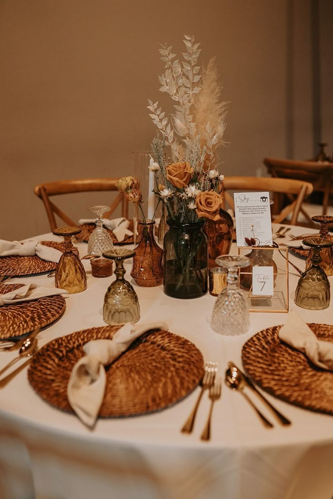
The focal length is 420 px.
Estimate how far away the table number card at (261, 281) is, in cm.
107.5
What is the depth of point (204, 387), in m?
0.77
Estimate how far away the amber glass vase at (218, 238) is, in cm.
131.3
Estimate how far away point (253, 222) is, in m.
1.17
